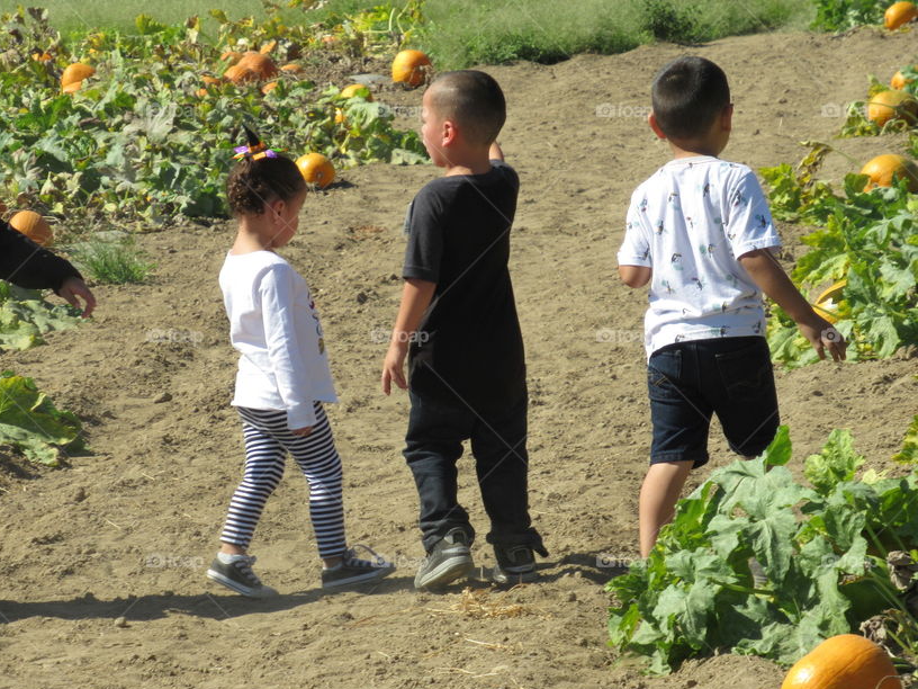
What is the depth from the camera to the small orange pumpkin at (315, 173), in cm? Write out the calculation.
Opposite edges: (308, 153), (326, 188)
Physical span across the view ≈ 29.2 cm
Span in pixels = √((326 - 308)² + (188 - 153)²) = 39 px
Focal length ≈ 2500 px
Depth = focal length · physical span / span in pixels = 2500 · 29.2 / 39 = 1871.8 cm
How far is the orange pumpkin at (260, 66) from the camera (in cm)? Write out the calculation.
Opposite edges: (238, 63), (275, 63)
Physical span across the view ≈ 34.6 cm
Span in pixels = 275 - 238 = 37 px
Depth = focal length · physical span / span in pixels = 2500 · 34.6 / 37 = 2337.8 cm
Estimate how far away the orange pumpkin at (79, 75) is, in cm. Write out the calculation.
Opposite edges: (60, 79), (94, 70)
Physical span across the view ≈ 31.5 cm
Span in pixels = √((94 - 60)² + (79 - 70)²) = 35 px
Depth = focal length · physical span / span in pixels = 2500 · 31.5 / 35 = 2250.0 cm
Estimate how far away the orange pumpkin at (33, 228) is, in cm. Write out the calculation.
Opposite edges: (11, 216), (52, 243)
Physical span across the view ≈ 30.5 cm
Span in pixels = √((52 - 11)² + (243 - 216)²) = 49 px
Depth = focal length · physical span / span in pixels = 2500 · 30.5 / 49 = 1556.1 cm
